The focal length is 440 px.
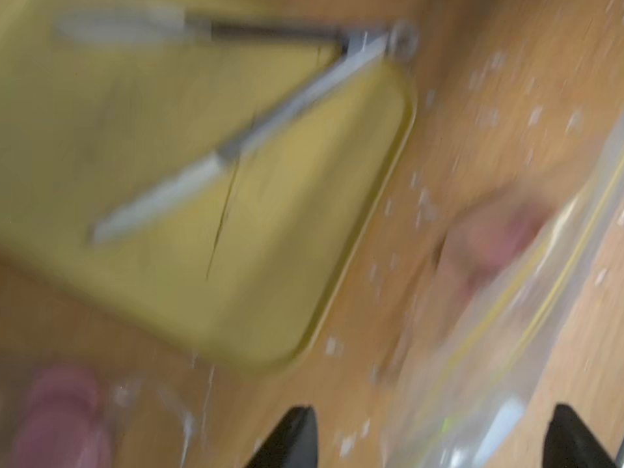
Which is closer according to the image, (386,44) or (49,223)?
(386,44)

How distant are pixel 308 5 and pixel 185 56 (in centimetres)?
9.5

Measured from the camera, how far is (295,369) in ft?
1.01

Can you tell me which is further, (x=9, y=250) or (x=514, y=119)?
(x=9, y=250)

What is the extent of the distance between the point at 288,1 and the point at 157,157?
141 millimetres

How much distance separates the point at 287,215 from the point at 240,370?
97mm

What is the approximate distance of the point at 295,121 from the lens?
0.32 meters

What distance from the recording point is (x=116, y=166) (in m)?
0.34

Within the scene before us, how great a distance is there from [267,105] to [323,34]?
0.210 ft

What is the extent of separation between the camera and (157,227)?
0.33 m

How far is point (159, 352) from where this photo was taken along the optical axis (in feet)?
1.06

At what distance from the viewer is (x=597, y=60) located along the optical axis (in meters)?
0.28

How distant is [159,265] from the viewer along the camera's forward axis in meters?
0.33

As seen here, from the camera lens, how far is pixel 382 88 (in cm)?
30.8

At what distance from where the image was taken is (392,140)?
1.000 feet

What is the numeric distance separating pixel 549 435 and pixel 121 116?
329mm

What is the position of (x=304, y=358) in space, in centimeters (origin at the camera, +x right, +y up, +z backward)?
(-0.1, -7.5, -30.6)

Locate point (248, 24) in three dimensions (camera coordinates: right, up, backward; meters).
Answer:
(-0.045, 0.145, -0.327)

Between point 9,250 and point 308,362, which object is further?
point 9,250

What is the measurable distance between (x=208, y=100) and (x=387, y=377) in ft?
0.71

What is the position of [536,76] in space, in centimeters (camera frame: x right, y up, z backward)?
(16.7, 11.0, -29.1)
